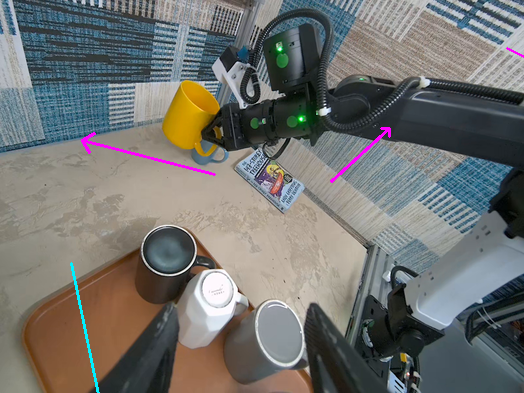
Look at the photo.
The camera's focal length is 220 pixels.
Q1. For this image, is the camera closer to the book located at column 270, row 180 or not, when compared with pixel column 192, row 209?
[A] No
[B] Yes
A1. A

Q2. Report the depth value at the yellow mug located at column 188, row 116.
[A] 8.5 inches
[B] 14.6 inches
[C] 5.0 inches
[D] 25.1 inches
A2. B

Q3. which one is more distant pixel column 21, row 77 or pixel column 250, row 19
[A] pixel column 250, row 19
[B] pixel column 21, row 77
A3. A

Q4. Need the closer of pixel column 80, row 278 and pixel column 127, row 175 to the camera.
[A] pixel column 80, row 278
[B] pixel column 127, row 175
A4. A

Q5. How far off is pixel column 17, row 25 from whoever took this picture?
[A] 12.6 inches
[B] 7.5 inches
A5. A

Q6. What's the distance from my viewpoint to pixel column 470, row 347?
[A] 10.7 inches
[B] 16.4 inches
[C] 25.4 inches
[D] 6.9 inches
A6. C

